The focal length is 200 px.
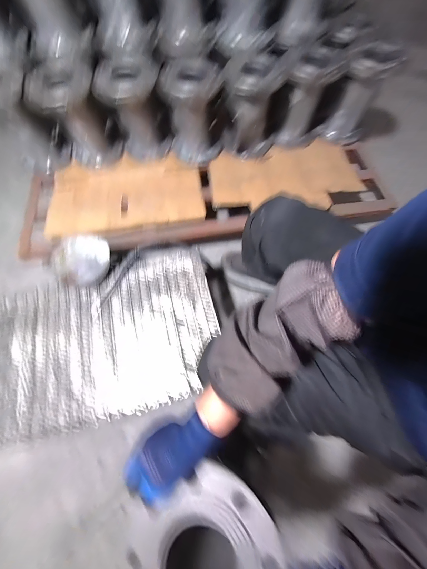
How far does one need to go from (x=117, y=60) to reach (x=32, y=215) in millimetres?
628

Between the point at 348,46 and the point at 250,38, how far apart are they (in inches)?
15.66

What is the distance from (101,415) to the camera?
0.47 m

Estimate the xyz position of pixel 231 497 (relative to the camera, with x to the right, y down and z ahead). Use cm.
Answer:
(2.4, 27.7, 25.6)

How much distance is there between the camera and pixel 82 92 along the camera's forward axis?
2.207 ft

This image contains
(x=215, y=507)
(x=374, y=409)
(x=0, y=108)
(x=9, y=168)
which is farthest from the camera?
(x=9, y=168)

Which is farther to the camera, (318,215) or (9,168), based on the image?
(9,168)

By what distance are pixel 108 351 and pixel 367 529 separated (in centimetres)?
56.8

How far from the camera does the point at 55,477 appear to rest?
0.56 m

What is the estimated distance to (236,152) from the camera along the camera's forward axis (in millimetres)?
840

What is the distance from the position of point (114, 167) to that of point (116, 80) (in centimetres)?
29.1

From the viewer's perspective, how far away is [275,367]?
0.817 feet

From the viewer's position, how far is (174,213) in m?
0.75

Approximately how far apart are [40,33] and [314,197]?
1.10 metres

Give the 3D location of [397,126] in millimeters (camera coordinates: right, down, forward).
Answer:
(1024, -880, 1090)

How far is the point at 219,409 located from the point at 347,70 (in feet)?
3.55

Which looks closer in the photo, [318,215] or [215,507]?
[215,507]

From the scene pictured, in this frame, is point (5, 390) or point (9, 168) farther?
point (9, 168)

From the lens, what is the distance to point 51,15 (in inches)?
24.58

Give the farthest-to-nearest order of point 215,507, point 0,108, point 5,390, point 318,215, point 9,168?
point 9,168, point 0,108, point 5,390, point 318,215, point 215,507

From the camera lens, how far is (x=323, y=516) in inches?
21.22

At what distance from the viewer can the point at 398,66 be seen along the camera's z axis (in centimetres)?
66.8

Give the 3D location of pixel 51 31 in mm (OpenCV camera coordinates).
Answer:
(-539, -840, 651)
